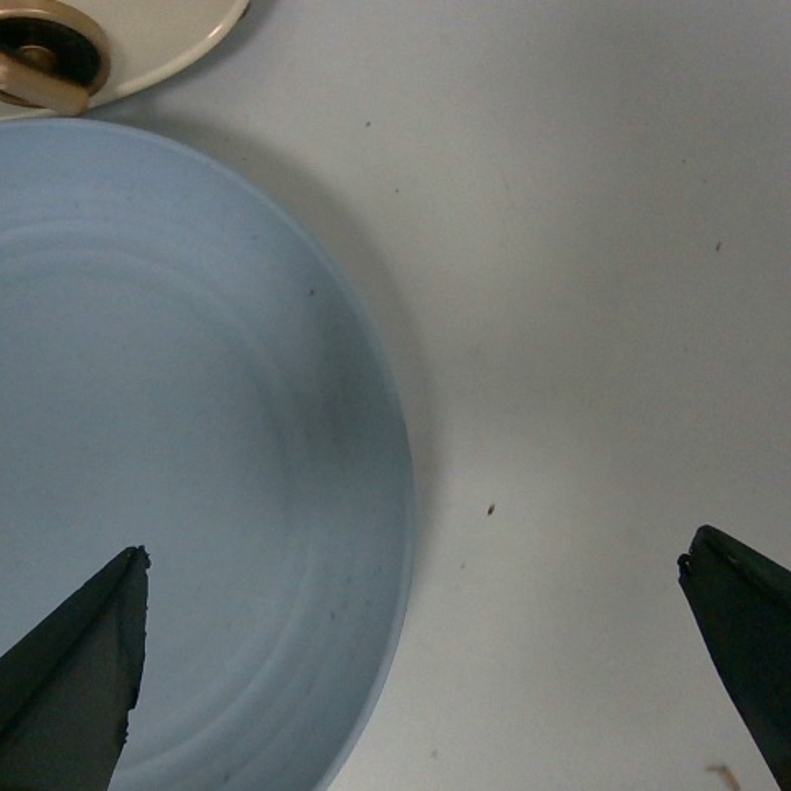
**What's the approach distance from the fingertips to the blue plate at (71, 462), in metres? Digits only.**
0.091

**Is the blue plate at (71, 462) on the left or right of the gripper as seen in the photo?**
left

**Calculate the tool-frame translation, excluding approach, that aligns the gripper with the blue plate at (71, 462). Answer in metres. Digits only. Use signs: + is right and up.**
[-0.090, -0.048]

